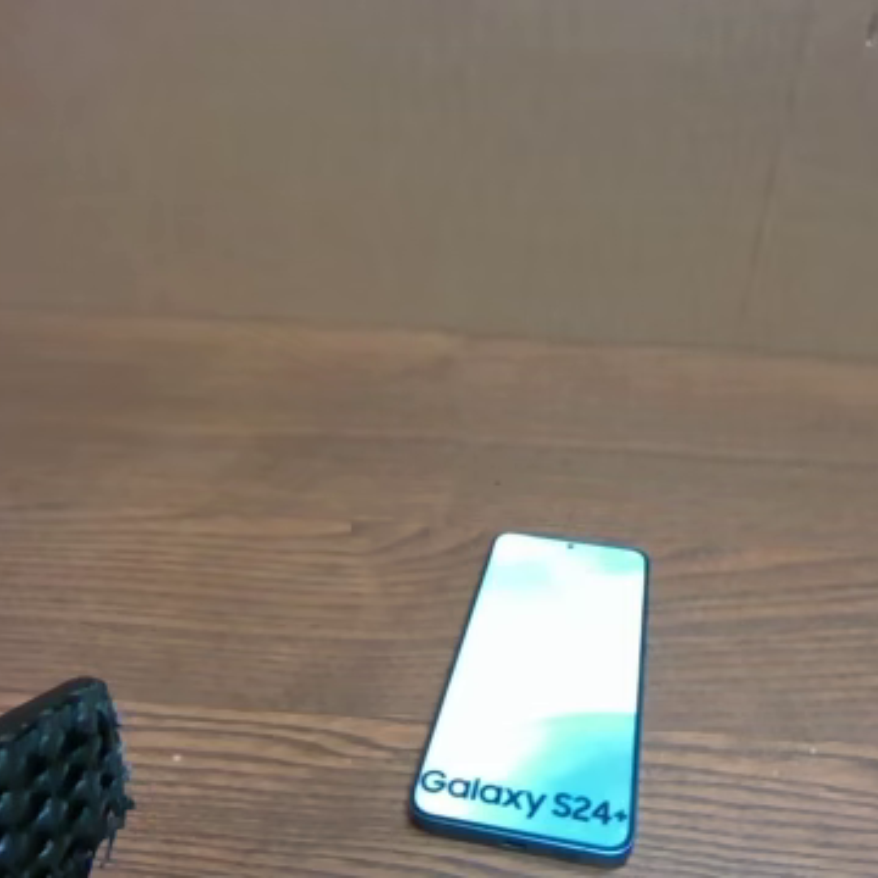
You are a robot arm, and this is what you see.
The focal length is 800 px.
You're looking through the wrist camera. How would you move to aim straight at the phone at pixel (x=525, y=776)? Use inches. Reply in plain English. Before approaching the phone at pixel (x=525, y=776), the arm must first move 0.2 inches to the right and 5.9 inches down.
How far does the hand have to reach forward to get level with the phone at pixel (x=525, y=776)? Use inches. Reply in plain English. Counting only the direction the gripper points, the phone at pixel (x=525, y=776) is ahead of the jaw tips by 4.8 inches.
